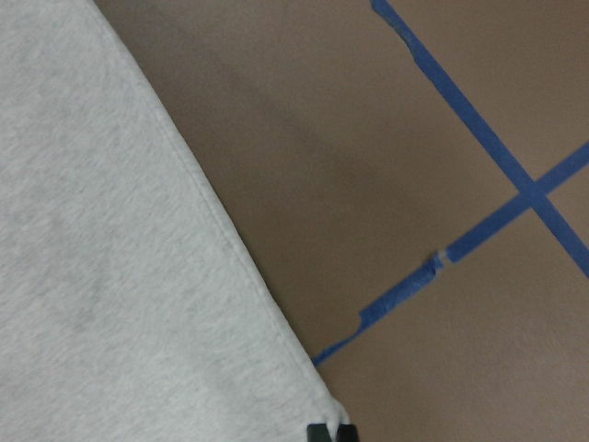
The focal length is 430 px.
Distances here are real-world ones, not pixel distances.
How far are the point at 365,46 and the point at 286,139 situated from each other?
7.2cm

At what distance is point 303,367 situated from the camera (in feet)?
0.653

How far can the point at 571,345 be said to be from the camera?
23.1 cm

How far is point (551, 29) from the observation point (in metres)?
0.243

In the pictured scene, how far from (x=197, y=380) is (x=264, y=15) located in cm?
21.1

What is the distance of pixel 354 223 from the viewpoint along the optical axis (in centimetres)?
24.3

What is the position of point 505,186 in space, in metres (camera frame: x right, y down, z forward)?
(0.118, -0.019, 0.239)

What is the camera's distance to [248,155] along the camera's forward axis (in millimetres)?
250

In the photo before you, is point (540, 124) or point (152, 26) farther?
point (152, 26)

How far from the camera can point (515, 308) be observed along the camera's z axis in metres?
0.234

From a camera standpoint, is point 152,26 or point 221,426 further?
point 152,26

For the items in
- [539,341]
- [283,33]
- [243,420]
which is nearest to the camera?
[243,420]

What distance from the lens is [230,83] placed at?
25.4 cm

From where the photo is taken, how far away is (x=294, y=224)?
0.246m

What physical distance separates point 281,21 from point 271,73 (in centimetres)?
3.2

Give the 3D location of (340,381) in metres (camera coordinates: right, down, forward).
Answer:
(0.025, 0.091, 0.238)

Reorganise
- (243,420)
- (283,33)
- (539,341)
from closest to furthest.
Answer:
(243,420) < (539,341) < (283,33)

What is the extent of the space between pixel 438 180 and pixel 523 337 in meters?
0.098

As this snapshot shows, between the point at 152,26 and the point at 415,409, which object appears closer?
the point at 415,409

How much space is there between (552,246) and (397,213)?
0.284ft

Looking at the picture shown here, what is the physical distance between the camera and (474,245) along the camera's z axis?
23.8cm

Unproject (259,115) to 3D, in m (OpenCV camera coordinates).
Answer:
(-0.021, -0.062, 0.252)

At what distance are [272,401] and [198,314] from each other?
0.058 m
